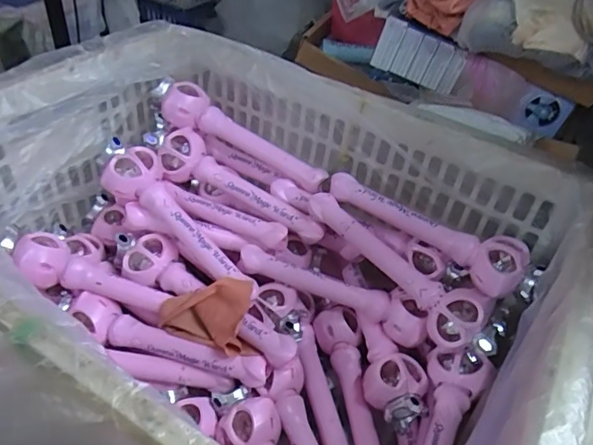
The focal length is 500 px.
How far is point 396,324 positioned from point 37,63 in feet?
2.27

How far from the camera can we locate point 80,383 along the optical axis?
394 mm

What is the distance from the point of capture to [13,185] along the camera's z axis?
0.78 metres

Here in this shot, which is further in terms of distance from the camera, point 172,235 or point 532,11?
point 172,235

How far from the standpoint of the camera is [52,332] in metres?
0.42

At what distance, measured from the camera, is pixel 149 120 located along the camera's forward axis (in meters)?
0.99

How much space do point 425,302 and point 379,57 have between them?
17.13 inches

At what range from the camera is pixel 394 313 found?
2.656ft

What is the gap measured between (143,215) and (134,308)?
0.506ft

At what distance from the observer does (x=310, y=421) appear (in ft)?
2.62

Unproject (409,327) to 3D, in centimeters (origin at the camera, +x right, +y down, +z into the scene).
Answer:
(18.0, 16.7, 79.0)

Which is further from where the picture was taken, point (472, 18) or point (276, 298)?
point (276, 298)

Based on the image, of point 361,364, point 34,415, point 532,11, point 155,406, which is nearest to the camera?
point 155,406

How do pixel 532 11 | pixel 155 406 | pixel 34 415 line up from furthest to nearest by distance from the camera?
pixel 532 11, pixel 34 415, pixel 155 406

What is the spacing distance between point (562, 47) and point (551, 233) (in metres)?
0.27

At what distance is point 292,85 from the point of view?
33.82 inches

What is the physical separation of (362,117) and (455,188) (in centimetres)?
19.0

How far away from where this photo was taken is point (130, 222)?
85.0cm

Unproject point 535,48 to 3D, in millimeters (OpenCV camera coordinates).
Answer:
(332, -241, 692)

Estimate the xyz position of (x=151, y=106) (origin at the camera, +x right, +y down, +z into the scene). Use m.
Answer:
(-0.277, -0.223, 0.956)

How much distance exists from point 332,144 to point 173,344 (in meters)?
0.43

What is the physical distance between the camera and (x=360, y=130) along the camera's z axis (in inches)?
32.86

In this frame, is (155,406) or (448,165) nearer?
(155,406)
